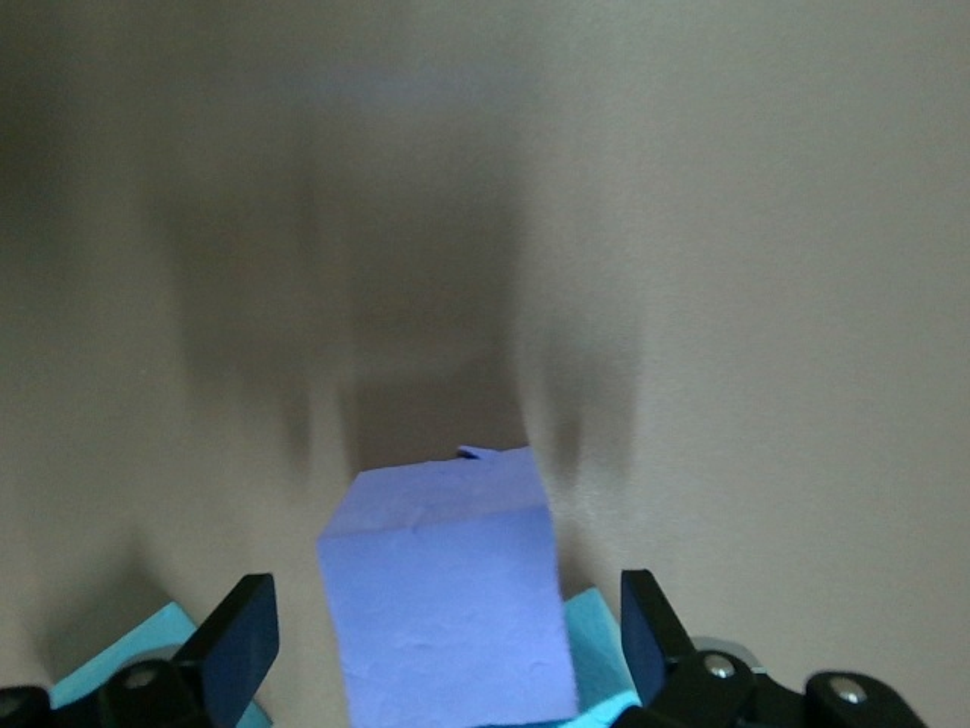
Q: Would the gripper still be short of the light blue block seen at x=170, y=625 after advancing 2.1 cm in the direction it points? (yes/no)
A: Yes
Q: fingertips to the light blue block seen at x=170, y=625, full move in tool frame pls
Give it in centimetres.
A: Move the gripper 9.9 cm left, 3.4 cm down and 3.4 cm forward.
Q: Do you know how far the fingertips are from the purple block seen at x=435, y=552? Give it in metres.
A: Close to 0.018 m.
